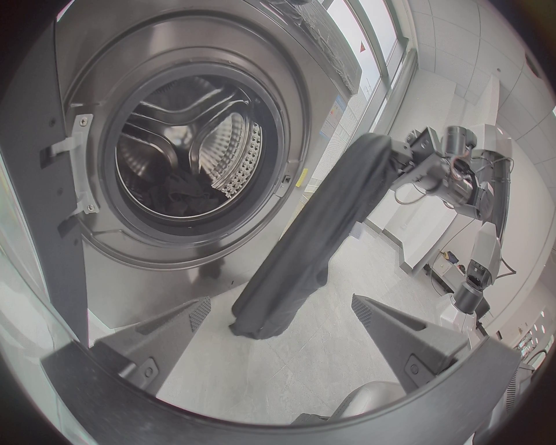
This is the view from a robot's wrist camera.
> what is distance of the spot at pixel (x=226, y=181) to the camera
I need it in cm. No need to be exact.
57 centimeters
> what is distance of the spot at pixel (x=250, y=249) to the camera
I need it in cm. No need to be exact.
46 centimeters
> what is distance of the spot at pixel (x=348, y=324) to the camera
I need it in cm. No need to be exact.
61 centimeters
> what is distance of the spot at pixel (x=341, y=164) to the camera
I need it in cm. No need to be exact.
19 centimeters
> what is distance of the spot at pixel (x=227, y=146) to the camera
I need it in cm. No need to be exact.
53 centimeters
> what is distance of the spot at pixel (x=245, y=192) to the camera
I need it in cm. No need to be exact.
38 centimeters
